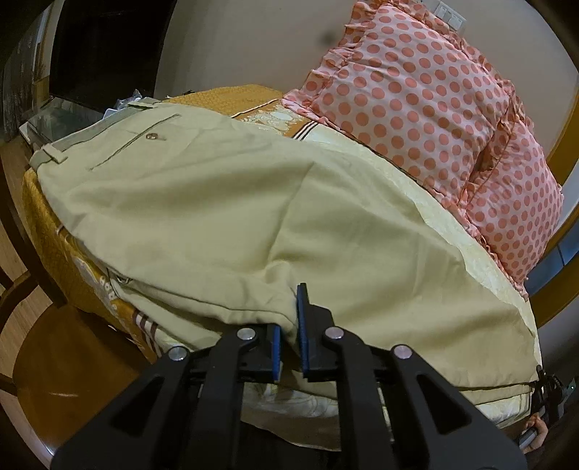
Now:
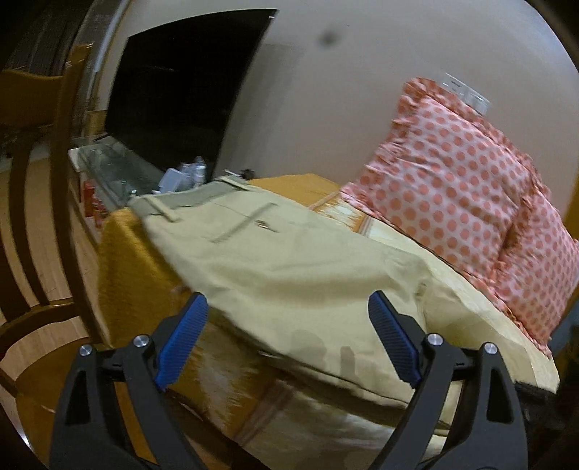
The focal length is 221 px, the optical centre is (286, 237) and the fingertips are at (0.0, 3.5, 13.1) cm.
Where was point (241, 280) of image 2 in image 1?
[101, 202]
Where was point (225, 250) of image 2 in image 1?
[96, 174]
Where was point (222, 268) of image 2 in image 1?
[86, 192]
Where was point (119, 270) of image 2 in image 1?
[41, 226]
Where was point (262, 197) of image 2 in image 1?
[167, 111]
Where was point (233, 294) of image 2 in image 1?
[90, 219]
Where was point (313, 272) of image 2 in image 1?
[196, 175]
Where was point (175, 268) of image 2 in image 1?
[52, 208]
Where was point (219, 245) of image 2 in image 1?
[94, 170]
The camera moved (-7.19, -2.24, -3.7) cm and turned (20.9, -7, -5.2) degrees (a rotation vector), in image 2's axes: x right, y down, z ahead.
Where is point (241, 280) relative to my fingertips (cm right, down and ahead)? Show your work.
In image 1: (101, 202)
Lens distortion: too large to triangulate
Estimated depth ≈ 15.6 cm
Right of the camera = (x − centre x) × depth ÷ focal length = (241 − 286) × 15.6 ÷ 221 = -3.2 cm
Down from the camera = (y − centre y) × depth ÷ focal length = (280 − 237) × 15.6 ÷ 221 = 3.0 cm
From the fingertips = (right, down, depth) − fingertips = (-3.2, 3.0, 15.6) − (0.0, 3.5, 13.1) = (-3.2, -0.5, 2.5) cm
Between the fingers? no
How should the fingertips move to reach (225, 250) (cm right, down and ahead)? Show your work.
In image 1: (96, 174)
Lens distortion: too large to triangulate
Estimated depth ≈ 17.9 cm
Right of the camera ≈ -5.1 cm
Down from the camera ≈ 1.0 cm
From the fingertips = (right, down, depth) − fingertips = (-5.1, 1.0, 17.9) − (0.0, 3.5, 13.1) = (-5.1, -2.5, 4.8) cm
Between the fingers? no
